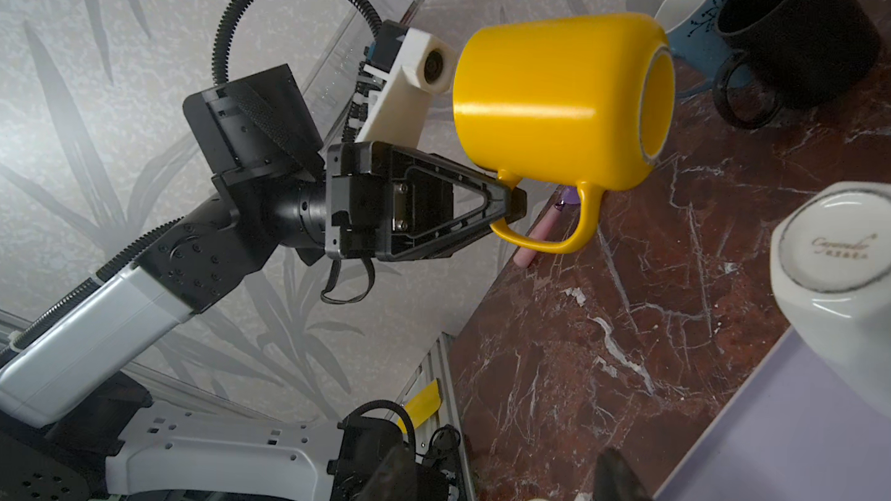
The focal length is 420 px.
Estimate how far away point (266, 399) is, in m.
0.762
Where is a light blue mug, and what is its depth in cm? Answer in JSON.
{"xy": [688, 12], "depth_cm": 40.5}
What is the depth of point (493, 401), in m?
0.537
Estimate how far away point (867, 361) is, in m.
0.162
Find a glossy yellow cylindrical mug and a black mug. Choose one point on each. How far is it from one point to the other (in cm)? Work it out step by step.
Glossy yellow cylindrical mug: at (564, 86), depth ≈ 18.7 cm
Black mug: at (794, 25), depth ≈ 31.0 cm
Gap in the image plane ≈ 20.9 cm
Depth gap = 31.0 - 18.7 = 12.3 cm
Total distance = √(gap in the image plane² + depth gap²) = √(20.9² + 12.3²) = 24.3 cm
